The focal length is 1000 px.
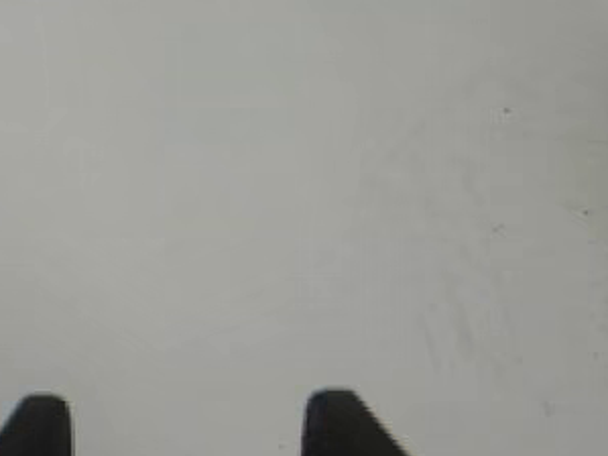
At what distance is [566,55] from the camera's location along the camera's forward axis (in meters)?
0.61

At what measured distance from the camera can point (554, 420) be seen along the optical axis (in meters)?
0.43

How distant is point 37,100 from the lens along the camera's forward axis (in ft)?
1.79

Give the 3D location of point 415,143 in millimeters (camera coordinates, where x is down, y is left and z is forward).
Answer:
(-45, -59, 546)

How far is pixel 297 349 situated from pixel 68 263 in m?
0.12

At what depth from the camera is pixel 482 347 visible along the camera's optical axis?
17.96 inches

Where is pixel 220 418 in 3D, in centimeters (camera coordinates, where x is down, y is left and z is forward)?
(7.8, 3.4, 41.6)

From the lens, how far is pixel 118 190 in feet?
1.65

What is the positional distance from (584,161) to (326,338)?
18.7cm

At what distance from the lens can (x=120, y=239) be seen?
1.567 ft

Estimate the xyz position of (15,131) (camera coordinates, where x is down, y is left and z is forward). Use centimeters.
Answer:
(-5.2, 15.5, 52.4)

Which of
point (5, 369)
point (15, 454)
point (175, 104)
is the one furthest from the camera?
point (175, 104)

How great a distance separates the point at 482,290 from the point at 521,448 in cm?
8.2

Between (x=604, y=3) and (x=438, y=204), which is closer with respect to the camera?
(x=438, y=204)

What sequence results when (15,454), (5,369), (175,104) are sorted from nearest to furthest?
(15,454) < (5,369) < (175,104)

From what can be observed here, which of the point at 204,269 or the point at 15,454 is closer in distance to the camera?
the point at 15,454

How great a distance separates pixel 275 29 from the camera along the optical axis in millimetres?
610

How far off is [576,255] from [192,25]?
260mm

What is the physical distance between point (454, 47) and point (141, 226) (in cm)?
23.4

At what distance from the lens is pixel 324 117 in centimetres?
55.6

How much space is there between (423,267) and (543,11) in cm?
23.8

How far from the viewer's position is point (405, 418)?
426 millimetres

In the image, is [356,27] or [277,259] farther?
[356,27]
